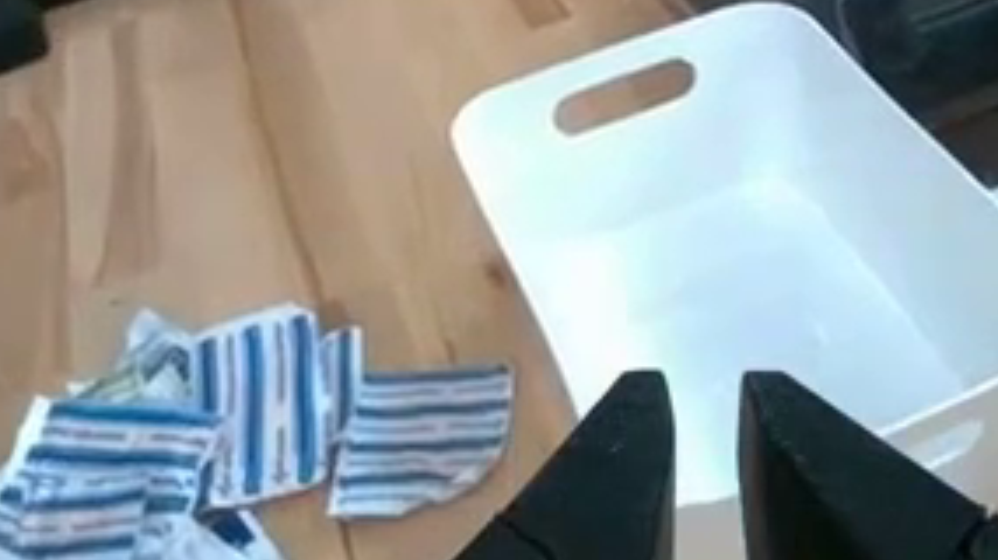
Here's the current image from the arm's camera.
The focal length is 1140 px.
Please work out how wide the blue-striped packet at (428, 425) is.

5.9 centimetres

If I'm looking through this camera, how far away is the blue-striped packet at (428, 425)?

40.3 centimetres

